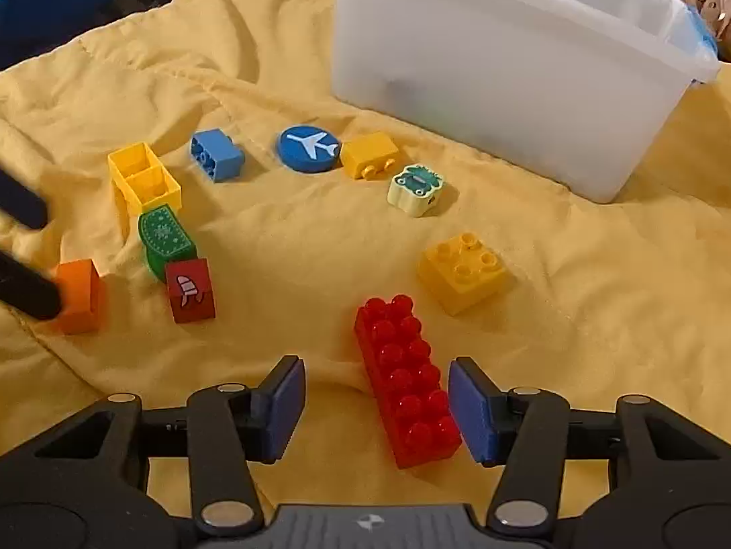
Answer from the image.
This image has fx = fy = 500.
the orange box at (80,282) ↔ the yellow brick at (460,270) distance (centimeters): 18.2
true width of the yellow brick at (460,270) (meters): 0.038
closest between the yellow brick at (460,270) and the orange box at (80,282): orange box
